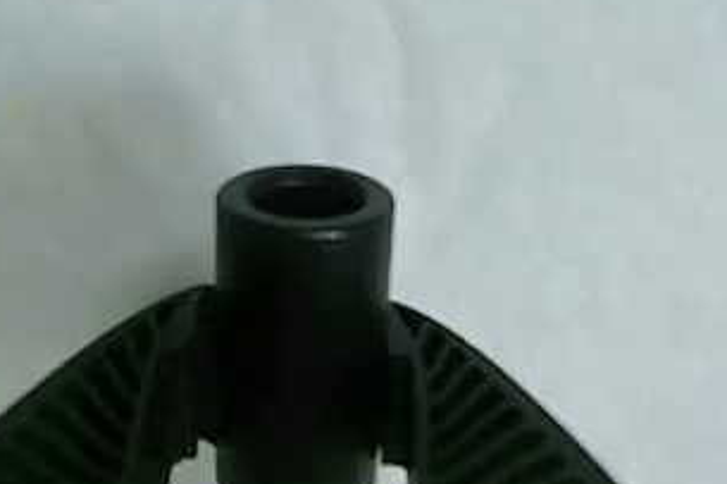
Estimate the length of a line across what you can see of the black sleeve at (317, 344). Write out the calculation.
Physical span ≈ 2.4 cm
Edges: (208, 344), (406, 344)
Span in pixels = 406 - 208 = 198 px
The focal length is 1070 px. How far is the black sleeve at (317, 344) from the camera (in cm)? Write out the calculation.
Distance from the camera = focal length × physical span / span in pixels = 1070 × 2.4 / 198 = 13.0 cm
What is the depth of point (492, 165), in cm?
15.1
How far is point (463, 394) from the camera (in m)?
0.116
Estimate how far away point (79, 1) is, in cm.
14.6
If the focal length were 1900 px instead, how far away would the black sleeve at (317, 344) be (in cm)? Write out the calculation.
Distance from the camera = focal length × physical span / span in pixels = 1900 × 2.4 / 198 = 23.0 cm
